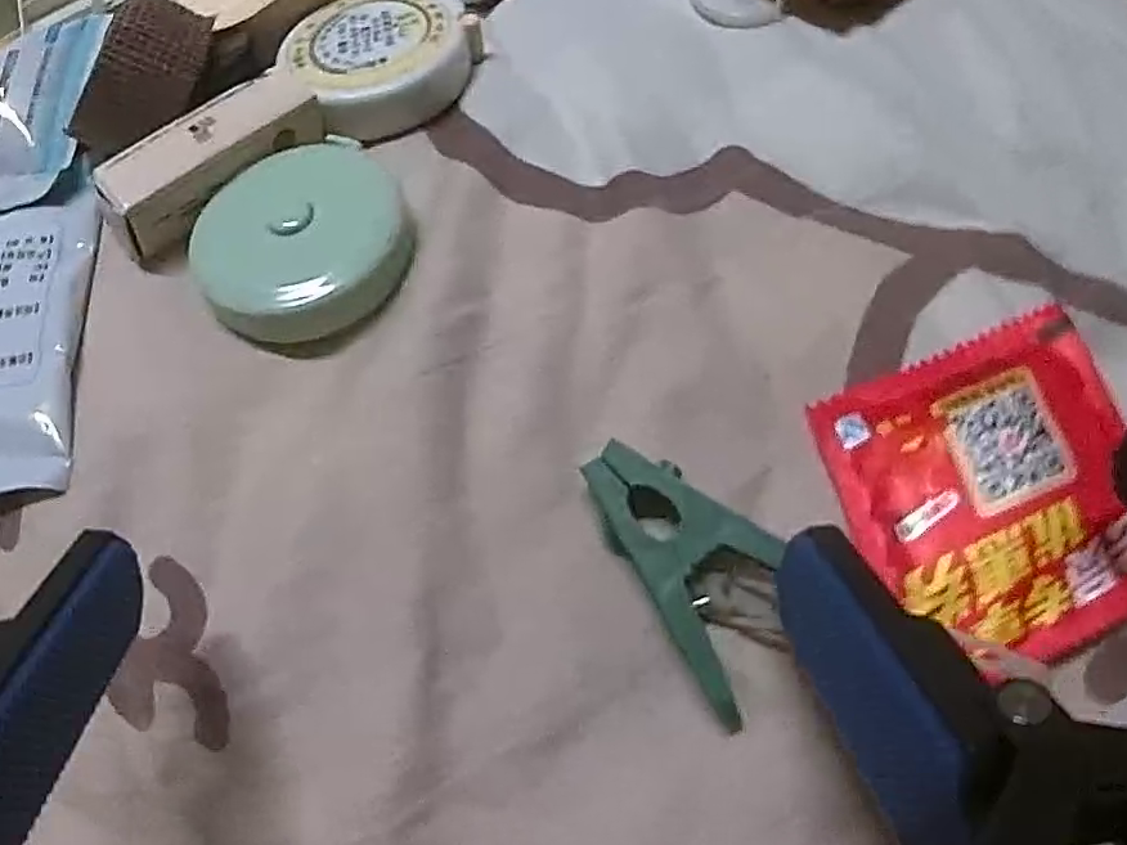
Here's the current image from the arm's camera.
**For a person standing opposite the camera and facing it, which side of the white tape measure located at (381, 48) is the clip located at (670, 556) on from their point of view, right or left?**
left

**Suppose the clip located at (670, 556) is centered in the frame; which way should the camera turn to center the white tape measure located at (381, 48) instead, left or right?**
left

**Suppose you list the objects from nearest to farthest relative to the camera. Is the white tape measure located at (381, 48) listed earlier than the clip located at (670, 556)?**
no

**A helper must lay a rope straight from the camera to one object. Which requires the longest rope, the clip located at (670, 556) or the white tape measure located at (381, 48)?**
the white tape measure

